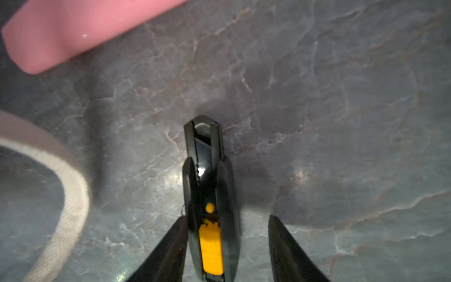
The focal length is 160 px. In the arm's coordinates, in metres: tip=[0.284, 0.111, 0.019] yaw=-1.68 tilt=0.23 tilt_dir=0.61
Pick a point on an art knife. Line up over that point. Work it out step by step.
Art knife: at (209, 186)
Spot straight below the gripper: (227, 227)
Gap right in the image: about -0.011 m
Gap up in the image: about 0.026 m
Image right, in the arm's axes = (cos(yaw), sin(yaw)) = (cos(-1.68), sin(-1.68)) = (-0.109, -0.994)
Image up, in the arm's axes = (-sin(yaw), cos(yaw)) = (0.994, -0.109)
Move = gap right * image right + gap up * image up = -0.011 * (-0.109, -0.994) + 0.026 * (0.994, -0.109) = (0.027, 0.008) m
New position = tip + move = (0.284, 0.111) + (0.027, 0.008) = (0.311, 0.119) m
Distance to move = sqrt(0.027^2 + 0.008^2) = 0.028 m
Lined up before moving (within 0.02 m)? 0.028 >= 0.02, so no
